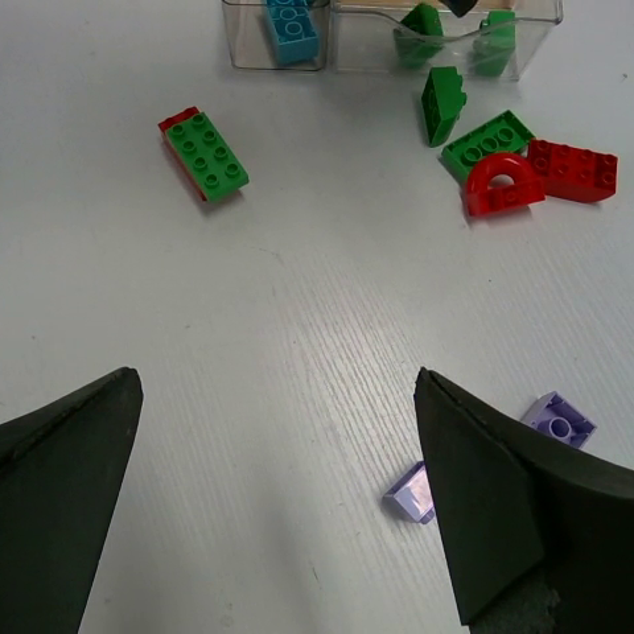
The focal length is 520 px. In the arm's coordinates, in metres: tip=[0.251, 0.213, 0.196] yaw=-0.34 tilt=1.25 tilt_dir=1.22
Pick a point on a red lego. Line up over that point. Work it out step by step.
Red lego: pixel (576, 175)
Going straight down, the gripper lands at: (279, 456)
Error right in the image ≈ 0.205 m
Error up in the image ≈ 0.194 m
Image right, in the arm's axes = (cos(yaw), sin(yaw)) = (cos(-0.34), sin(-0.34)) = (0.943, -0.333)
Image up, in the arm's axes = (-sin(yaw), cos(yaw)) = (0.333, 0.943)
Move = error right × image right + error up × image up = 0.205 × (0.943, -0.333) + 0.194 × (0.333, 0.943) = (0.258, 0.115) m
Target = tip + move = (0.251, 0.213) + (0.258, 0.115) = (0.509, 0.328) m
Distance to move = √(0.258² + 0.115²) = 0.282 m
Already lined up (within 0.02 m)? 0.282 ≥ 0.02, so no
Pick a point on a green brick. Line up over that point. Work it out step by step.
Green brick: pixel (200, 145)
Going straight down, the gripper lands at: (279, 456)
Error right in the image ≈ -0.060 m
Error up in the image ≈ 0.206 m
Image right, in the arm's axes = (cos(yaw), sin(yaw)) = (cos(-0.34), sin(-0.34)) = (0.943, -0.333)
Image up, in the arm's axes = (-sin(yaw), cos(yaw)) = (0.333, 0.943)
Move = error right × image right + error up × image up = -0.060 × (0.943, -0.333) + 0.206 × (0.333, 0.943) = (0.012, 0.214) m
Target = tip + move = (0.251, 0.213) + (0.012, 0.214) = (0.263, 0.427) m
Distance to move = √(0.012² + 0.214²) = 0.214 m
Already lined up (within 0.02 m)? 0.214 ≥ 0.02, so no
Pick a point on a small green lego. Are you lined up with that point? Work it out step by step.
Small green lego: pixel (444, 98)
Going straight down, the gripper lands at: (279, 456)
Error right in the image ≈ 0.113 m
Error up in the image ≈ 0.248 m
Image right, in the arm's axes = (cos(yaw), sin(yaw)) = (cos(-0.34), sin(-0.34)) = (0.943, -0.333)
Image up, in the arm's axes = (-sin(yaw), cos(yaw)) = (0.333, 0.943)
Move = error right × image right + error up × image up = 0.113 × (0.943, -0.333) + 0.248 × (0.333, 0.943) = (0.189, 0.196) m
Target = tip + move = (0.251, 0.213) + (0.189, 0.196) = (0.440, 0.409) m
Distance to move = √(0.189² + 0.196²) = 0.272 m
Lined up (within 0.02 m)? 0.272 ≥ 0.02, so no
